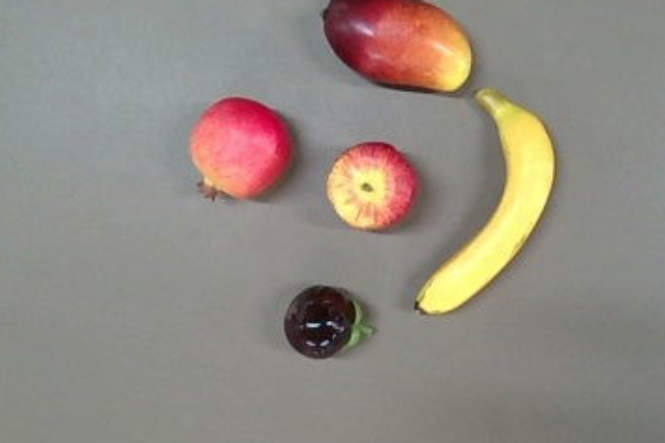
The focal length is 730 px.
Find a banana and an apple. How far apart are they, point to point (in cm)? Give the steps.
Banana: at (501, 208), depth ~ 58.6 cm
Apple: at (372, 185), depth ~ 56.1 cm
Gap across the image ~ 10.5 cm
Depth gap = 58.6 - 56.1 = 2.5 cm
Straight-line distance = sqrt(gap across the image**2 + depth gap**2) = sqrt(10.5**2 + 2.5**2) = 10.8 cm
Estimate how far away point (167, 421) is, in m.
0.677
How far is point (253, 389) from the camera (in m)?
0.664
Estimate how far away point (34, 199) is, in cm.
65.0
